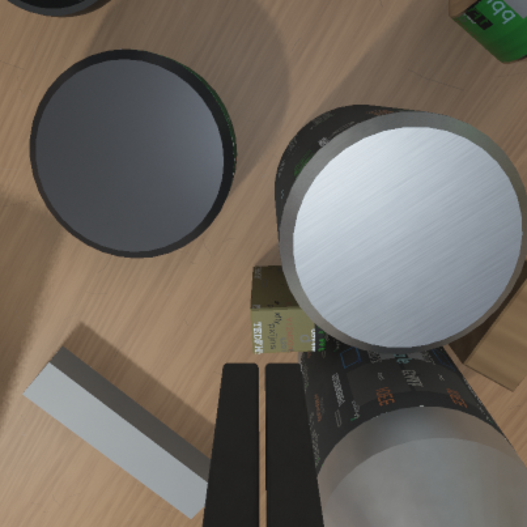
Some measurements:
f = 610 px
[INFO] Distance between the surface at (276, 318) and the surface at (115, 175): 8.8 cm
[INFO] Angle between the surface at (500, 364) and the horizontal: 0°
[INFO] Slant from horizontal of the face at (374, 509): 60°
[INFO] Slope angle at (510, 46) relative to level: 75°
